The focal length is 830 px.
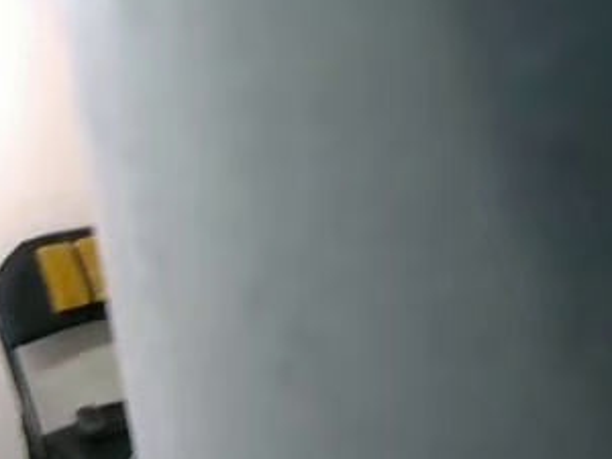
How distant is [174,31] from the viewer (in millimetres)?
57

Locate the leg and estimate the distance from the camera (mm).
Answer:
(506, 290), 54 mm

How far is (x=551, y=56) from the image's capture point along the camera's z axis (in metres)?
0.051

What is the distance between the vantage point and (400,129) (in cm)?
5.3

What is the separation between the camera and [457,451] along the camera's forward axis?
57 mm

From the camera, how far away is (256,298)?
0.058 metres

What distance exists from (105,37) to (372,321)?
0.028 m

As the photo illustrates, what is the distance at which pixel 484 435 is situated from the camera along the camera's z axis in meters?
0.056

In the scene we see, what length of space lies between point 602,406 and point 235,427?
0.026m

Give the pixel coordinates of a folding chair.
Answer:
(23, 298)

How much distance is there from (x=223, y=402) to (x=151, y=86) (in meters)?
0.023

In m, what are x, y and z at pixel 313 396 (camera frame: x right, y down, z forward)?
(0.001, 0.012, 0.058)

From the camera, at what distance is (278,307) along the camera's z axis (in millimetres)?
58

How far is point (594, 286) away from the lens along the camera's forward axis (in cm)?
5.4

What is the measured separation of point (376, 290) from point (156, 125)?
1.9cm

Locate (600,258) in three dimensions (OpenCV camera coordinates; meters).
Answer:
(0.019, 0.002, 0.053)
